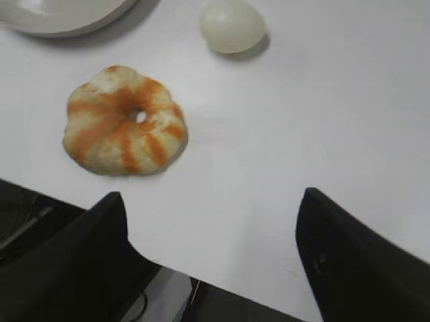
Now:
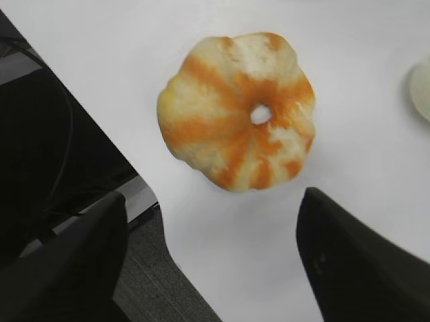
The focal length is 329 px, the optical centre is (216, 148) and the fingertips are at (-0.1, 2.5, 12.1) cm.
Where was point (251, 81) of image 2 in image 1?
[110, 95]
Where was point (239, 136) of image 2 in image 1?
[119, 127]
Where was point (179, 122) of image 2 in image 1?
[74, 140]
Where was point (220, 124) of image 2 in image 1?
[99, 125]
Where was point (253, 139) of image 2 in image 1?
[132, 125]
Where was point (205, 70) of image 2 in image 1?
[74, 104]
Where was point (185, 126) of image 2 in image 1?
[79, 140]
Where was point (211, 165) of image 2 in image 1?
[114, 157]
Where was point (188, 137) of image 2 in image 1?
[85, 145]
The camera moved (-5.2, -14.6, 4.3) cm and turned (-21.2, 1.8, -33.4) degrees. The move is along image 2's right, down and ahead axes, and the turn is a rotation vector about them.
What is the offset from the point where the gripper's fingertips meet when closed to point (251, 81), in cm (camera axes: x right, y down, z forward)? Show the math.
In image 1: (110, 95)
Lens distortion: small
Corrected for the turn = (110, 95) rotated by (21.2, -1.8, 33.4) degrees = (174, -106)
Parallax in y = -106 - 81 = -187 px
Pixels from centre = -106 - 148 = -254 px
Depth = (focal length * move down - pixels from centre * move ahead) / parallax = (329 * (-14.6) - (-254) * 4.3) / (-187) = (-4803.4 - (-1092.2)) / (-187) = -3711.2 / (-187) = 19.8 cm
Right of the camera = (x - centre x) * depth / focal length = (251 - 216) * 19.8 / 329 = 2.1 cm
Down from the camera = (y - centre y) * depth / focal length = (81 - 148) * 19.8 / 329 = -4.0 cm
Offset = (right, down, depth) - fingertips = (2.1, -4.0, 19.8) - (-0.1, 2.5, 12.1) = (2.2, -6.5, 7.7) cm
Between the fingers? no
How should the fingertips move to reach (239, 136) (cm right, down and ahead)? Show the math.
In image 1: (119, 127)
Lens distortion: small
Corrected for the turn = (119, 127) rotated by (21.2, -1.8, 33.4) degrees = (164, -61)
Parallax in y = -61 - 136 = -197 px
Pixels from centre = -61 - 148 = -209 px
Depth = (focal length * move down - pixels from centre * move ahead) / parallax = (329 * (-14.6) - (-209) * 4.3) / (-197) = (-4803.4 - (-898.7)) / (-197) = -3904.7 / (-197) = 19.8 cm
Right of the camera = (x - centre x) * depth / focal length = (239 - 216) * 19.8 / 329 = 1.4 cm
Down from the camera = (y - centre y) * depth / focal length = (136 - 148) * 19.8 / 329 = -0.7 cm
Offset = (right, down, depth) - fingertips = (1.4, -0.7, 19.8) - (-0.1, 2.5, 12.1) = (1.5, -3.2, 7.7) cm
Between the fingers? no
